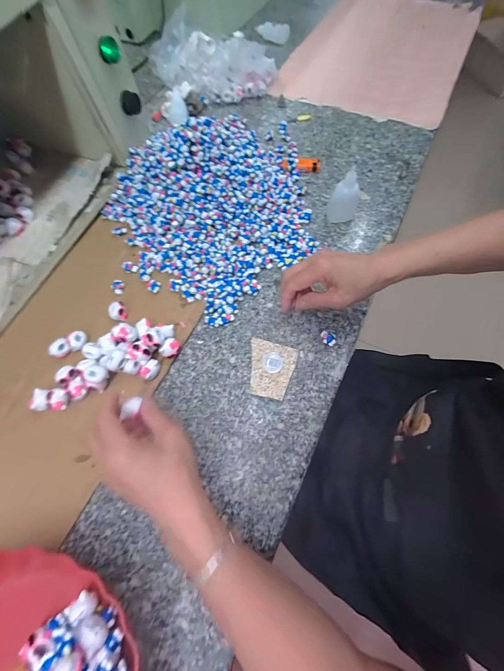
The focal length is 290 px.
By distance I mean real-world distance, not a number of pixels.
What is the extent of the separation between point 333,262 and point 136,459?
277mm

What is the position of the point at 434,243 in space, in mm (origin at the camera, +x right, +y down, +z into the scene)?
(197, -100, 308)

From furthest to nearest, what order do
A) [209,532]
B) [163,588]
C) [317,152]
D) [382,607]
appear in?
[317,152]
[382,607]
[163,588]
[209,532]

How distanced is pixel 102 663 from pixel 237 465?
0.188 metres

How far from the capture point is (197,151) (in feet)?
1.403

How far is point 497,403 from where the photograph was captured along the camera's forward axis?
22.9 cm

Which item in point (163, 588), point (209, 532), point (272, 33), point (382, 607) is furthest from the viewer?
point (272, 33)

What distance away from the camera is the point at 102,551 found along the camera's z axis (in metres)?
0.299

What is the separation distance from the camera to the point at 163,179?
1.465ft

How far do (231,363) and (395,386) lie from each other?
258 mm

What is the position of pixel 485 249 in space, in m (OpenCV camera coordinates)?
(0.249, -0.092, 0.305)

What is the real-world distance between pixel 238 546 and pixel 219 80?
0.810 metres

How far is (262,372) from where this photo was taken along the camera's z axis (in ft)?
1.188

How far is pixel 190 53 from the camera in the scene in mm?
631

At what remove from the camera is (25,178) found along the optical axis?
52.4 cm

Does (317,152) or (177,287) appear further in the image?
(317,152)

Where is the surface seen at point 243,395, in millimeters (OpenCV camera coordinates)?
(-11, 75, 360)

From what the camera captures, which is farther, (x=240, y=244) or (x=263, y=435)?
(x=240, y=244)

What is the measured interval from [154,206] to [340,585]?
58.5 cm

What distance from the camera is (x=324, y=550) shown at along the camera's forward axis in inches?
14.53

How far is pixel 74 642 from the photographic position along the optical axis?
237 millimetres

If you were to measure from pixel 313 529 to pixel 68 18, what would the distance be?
0.732 m

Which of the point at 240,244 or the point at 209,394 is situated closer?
the point at 209,394
